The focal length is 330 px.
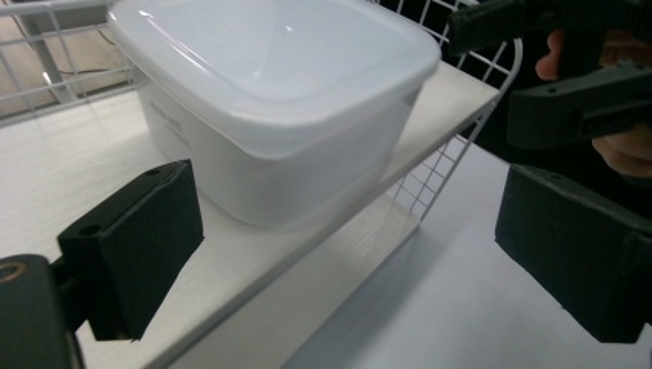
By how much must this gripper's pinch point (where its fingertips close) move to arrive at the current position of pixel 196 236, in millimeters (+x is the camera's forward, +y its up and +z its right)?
(-26, -11, -43)

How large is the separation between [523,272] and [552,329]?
2.68 inches

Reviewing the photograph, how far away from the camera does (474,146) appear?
0.568 metres

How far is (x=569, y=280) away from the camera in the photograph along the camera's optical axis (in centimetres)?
7.4

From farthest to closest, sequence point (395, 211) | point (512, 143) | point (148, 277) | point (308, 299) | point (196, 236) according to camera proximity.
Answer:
point (395, 211) → point (308, 299) → point (512, 143) → point (196, 236) → point (148, 277)

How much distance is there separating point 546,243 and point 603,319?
18 mm

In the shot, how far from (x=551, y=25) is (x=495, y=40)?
0.028m

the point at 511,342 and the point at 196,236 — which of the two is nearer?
the point at 196,236

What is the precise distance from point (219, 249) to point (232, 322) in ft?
0.631

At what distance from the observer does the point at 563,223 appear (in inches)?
2.94

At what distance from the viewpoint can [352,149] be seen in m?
0.159

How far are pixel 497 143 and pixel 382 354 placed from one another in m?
0.466

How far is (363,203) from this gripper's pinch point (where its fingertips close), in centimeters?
6.7

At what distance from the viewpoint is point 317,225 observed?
0.157 metres

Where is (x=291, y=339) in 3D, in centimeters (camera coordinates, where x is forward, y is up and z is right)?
(29.9, -13.9, -3.1)

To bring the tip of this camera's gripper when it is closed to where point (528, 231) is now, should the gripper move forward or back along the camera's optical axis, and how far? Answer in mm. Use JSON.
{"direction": "back", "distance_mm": 27}

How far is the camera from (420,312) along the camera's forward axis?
0.352 metres

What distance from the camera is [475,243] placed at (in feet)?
1.398

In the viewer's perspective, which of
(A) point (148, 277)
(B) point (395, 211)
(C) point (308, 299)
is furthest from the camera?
(B) point (395, 211)

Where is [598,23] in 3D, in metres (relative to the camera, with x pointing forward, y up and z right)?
(0.161, 0.078, 0.133)

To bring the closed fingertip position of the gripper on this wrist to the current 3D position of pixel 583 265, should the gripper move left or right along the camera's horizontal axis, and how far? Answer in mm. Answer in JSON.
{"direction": "right", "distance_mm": 45}

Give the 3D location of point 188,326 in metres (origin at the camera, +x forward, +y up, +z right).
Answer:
(0.119, -0.051, -0.049)

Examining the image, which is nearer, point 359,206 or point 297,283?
point 359,206

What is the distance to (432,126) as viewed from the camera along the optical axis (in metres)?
0.225

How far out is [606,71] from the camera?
0.113m
